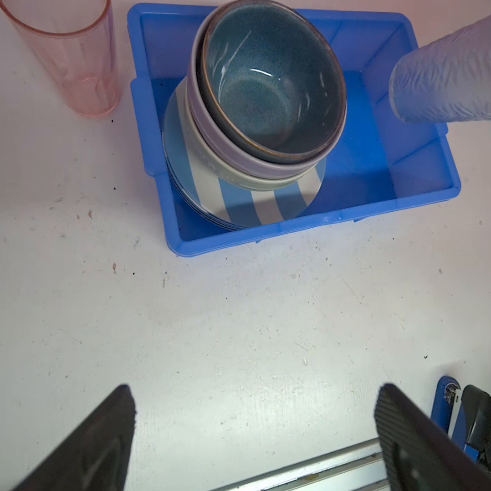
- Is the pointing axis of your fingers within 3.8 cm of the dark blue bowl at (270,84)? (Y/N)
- N
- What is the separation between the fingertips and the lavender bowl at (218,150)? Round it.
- about 21 cm
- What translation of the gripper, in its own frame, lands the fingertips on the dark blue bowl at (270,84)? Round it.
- right by 2 cm; up by 7 cm; forward by 30 cm
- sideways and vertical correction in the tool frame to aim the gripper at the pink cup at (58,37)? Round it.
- left by 15 cm; up by 11 cm
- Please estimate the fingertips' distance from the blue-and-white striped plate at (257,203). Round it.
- about 28 cm
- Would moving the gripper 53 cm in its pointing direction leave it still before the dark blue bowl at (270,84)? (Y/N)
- N
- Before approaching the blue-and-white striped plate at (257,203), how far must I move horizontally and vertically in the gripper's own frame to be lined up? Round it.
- right by 1 cm; down by 5 cm
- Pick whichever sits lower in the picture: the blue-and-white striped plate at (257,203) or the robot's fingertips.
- the robot's fingertips
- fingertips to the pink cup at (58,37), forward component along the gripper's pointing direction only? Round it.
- about 22 cm
